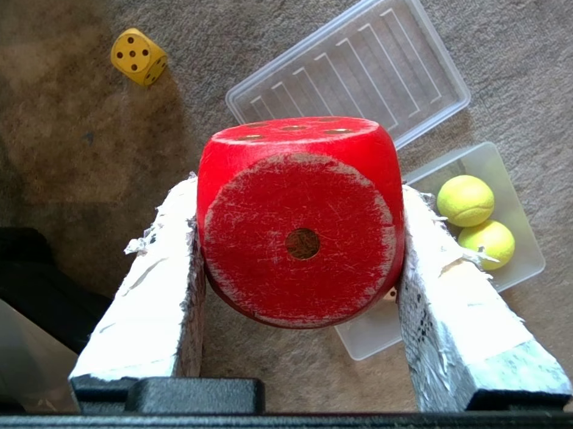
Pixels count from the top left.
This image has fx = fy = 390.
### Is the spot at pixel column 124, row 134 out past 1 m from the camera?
no

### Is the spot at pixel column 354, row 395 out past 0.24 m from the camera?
yes

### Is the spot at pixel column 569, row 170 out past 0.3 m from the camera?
yes

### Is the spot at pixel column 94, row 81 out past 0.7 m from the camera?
no

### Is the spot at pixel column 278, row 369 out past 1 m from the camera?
no

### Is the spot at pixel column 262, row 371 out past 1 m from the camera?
no

